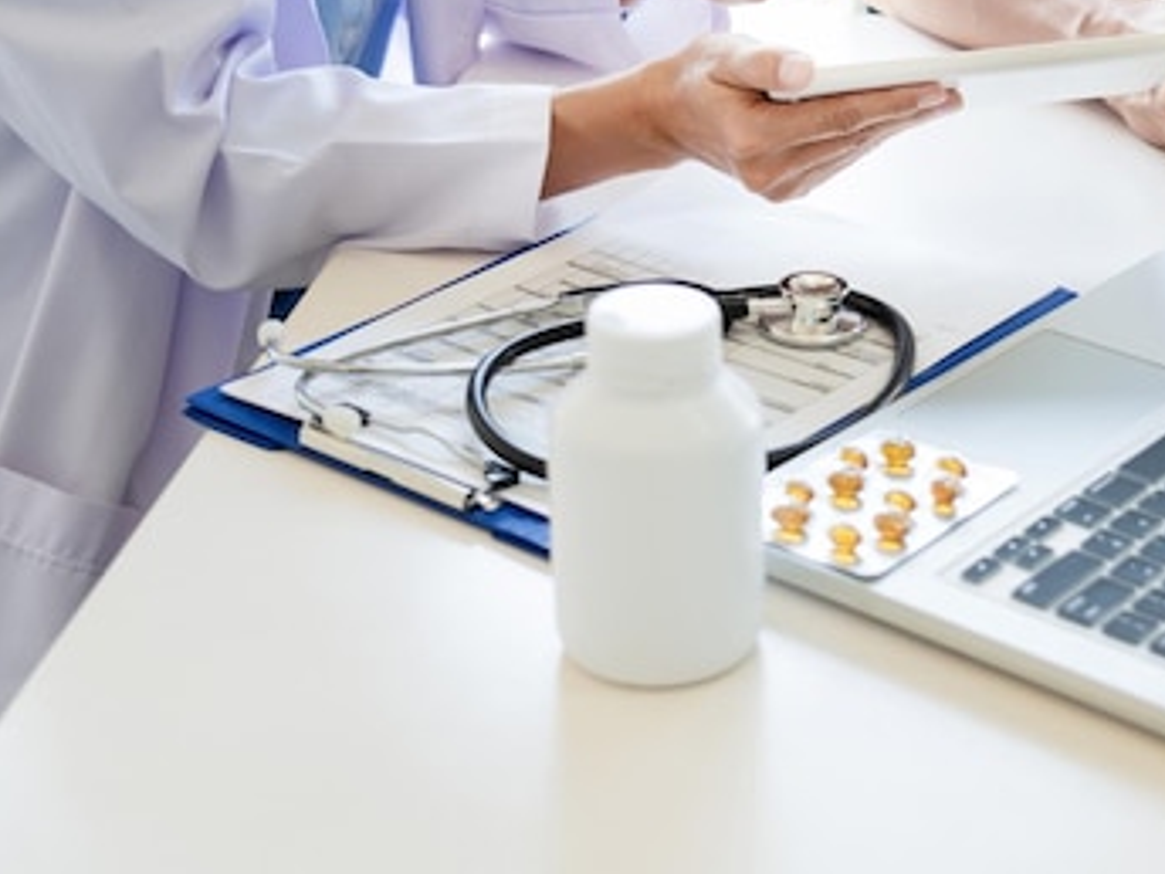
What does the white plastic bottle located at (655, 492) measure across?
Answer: About 0.06 m
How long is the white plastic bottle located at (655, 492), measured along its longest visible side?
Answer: About 0.12 m
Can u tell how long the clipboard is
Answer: About 0.34 m
